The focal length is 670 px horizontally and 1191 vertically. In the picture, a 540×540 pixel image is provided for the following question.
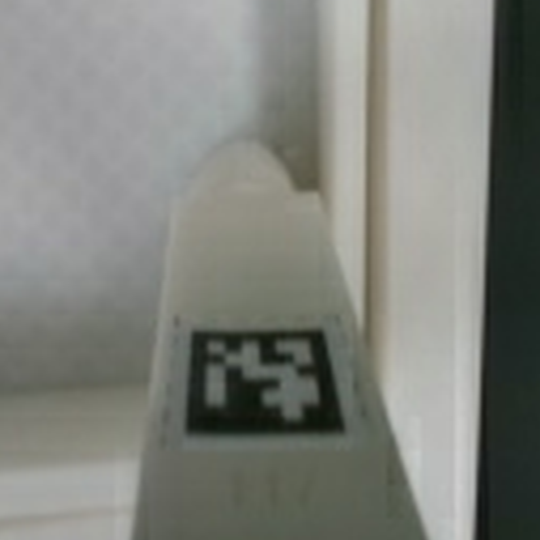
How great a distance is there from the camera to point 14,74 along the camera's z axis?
161mm

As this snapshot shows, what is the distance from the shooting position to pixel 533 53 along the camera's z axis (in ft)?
0.561

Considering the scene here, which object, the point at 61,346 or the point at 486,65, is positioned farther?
the point at 61,346

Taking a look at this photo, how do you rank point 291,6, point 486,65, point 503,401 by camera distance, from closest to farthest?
point 486,65 → point 291,6 → point 503,401

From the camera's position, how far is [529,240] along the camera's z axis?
7.07 inches

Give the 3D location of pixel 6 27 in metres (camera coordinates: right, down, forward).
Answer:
(-0.063, -0.033, 0.159)

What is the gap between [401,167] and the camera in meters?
0.143

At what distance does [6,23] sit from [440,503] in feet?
0.395

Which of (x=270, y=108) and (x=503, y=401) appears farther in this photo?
(x=503, y=401)

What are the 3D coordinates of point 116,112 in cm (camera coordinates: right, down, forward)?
(-3.8, -2.2, 16.5)

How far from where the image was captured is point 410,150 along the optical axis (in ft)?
0.467

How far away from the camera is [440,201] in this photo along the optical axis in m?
0.144

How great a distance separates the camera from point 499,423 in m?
0.188

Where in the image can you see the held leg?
(270, 478)

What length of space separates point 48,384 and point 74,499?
0.028 m

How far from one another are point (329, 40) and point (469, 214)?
0.039 meters

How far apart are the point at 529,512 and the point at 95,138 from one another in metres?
0.133

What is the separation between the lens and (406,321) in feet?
0.488
